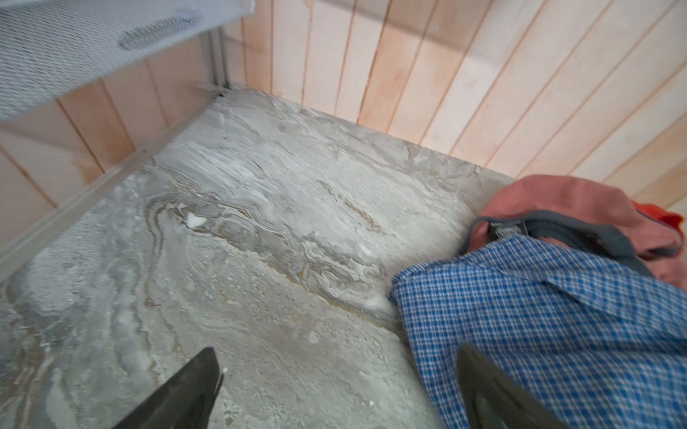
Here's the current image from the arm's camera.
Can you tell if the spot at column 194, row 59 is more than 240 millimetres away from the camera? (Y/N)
Y
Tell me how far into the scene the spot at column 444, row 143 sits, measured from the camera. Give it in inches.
That's 19 inches.
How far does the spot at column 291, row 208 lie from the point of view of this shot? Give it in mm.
Looks like 314 millimetres.
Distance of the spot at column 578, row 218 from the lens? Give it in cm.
Roughly 27 centimetres from the viewpoint.
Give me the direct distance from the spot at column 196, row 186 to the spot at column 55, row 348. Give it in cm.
Approximately 18 centimetres.
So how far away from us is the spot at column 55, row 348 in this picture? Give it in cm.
The spot at column 55, row 348 sits about 19 centimetres away.
